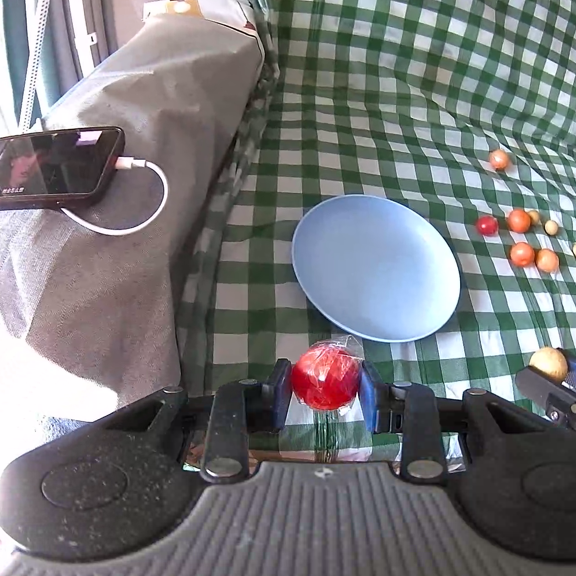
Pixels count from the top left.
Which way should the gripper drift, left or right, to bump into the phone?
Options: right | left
left

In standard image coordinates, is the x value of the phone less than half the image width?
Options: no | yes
yes

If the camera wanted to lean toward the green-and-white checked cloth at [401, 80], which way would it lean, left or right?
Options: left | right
right

